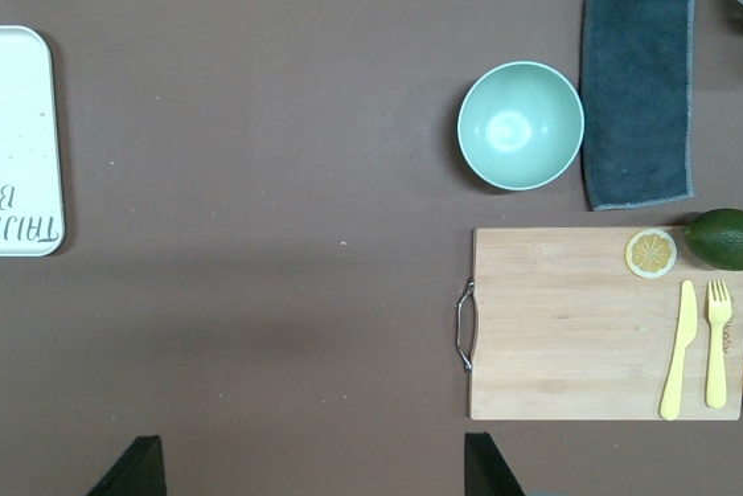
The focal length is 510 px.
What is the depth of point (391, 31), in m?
0.58
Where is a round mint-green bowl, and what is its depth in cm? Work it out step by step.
Pixel: (521, 118)
Edges: (520, 61), (520, 189)
Size in pixels = 189 - 61 = 128 px
Physical size ≈ 13.5 cm
Distance = focal length · physical size / size in pixels = 510 · 13.5 / 128 = 53.8 cm
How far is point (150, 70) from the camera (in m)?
0.59
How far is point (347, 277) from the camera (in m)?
0.62
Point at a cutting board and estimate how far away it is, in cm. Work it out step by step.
Pixel: (574, 340)
Edges: (611, 418), (612, 227)
Size in pixels = √((612 - 611)² + (418 - 227)²) = 191 px
Physical size ≈ 23.5 cm
Distance = focal length · physical size / size in pixels = 510 · 23.5 / 191 = 62.7 cm
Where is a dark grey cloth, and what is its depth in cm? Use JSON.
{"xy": [639, 32], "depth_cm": 56.5}
